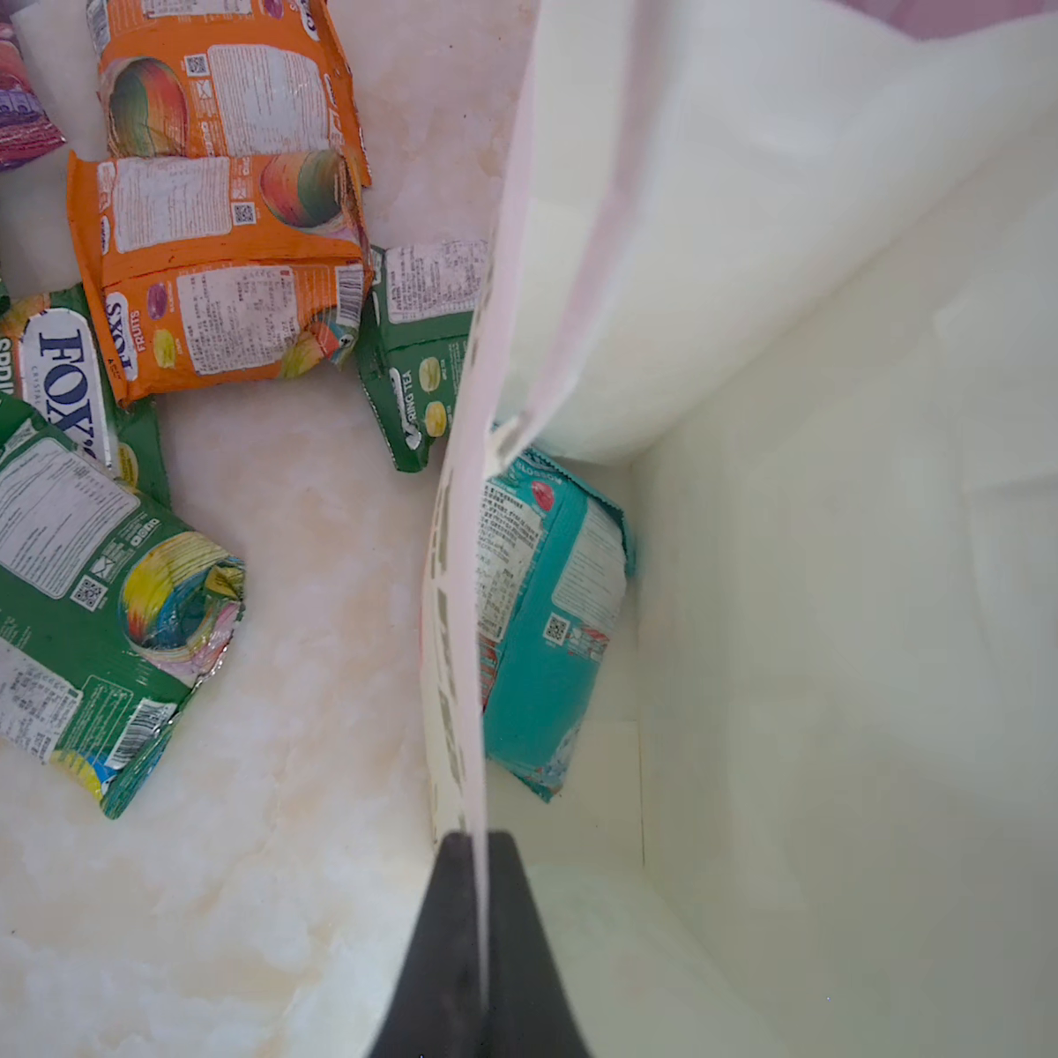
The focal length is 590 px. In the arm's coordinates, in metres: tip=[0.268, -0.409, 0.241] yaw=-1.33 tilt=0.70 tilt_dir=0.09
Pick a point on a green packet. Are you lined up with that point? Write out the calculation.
Green packet: pixel (63, 611)
Spot straight below the gripper: (423, 726)
Error right in the picture ~ -0.167 m
Error up in the picture ~ 0.053 m
Picture right, in the arm's axes = (cos(yaw), sin(yaw)) = (cos(-1.33), sin(-1.33)) = (0.238, -0.971)
Picture up, in the arm's axes = (-sin(yaw), cos(yaw)) = (0.971, 0.238)
Move = error right * picture right + error up * picture up = -0.167 * (0.238, -0.971) + 0.053 * (0.971, 0.238) = (0.012, 0.175) m
Goal = tip + move = (0.268, -0.409) + (0.012, 0.175) = (0.280, -0.234) m
Length of the move = sqrt(0.012**2 + 0.175**2) = 0.175 m
Lined up (within 0.02 m)? 0.175 >= 0.02, so no
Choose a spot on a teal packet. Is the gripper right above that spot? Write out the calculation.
Teal packet: pixel (557, 563)
Spot straight below the gripper: (423, 726)
Error right in the picture ~ 0.057 m
Error up in the picture ~ 0.072 m
Picture right, in the arm's axes = (cos(yaw), sin(yaw)) = (cos(-1.33), sin(-1.33)) = (0.238, -0.971)
Picture up, in the arm's axes = (-sin(yaw), cos(yaw)) = (0.971, 0.238)
Move = error right * picture right + error up * picture up = 0.057 * (0.238, -0.971) + 0.072 * (0.971, 0.238) = (0.083, -0.038) m
Goal = tip + move = (0.268, -0.409) + (0.083, -0.038) = (0.351, -0.447) m
Length of the move = sqrt(0.083**2 + (-0.038)**2) = 0.091 m
Lined up (within 0.02 m)? 0.091 >= 0.02, so no
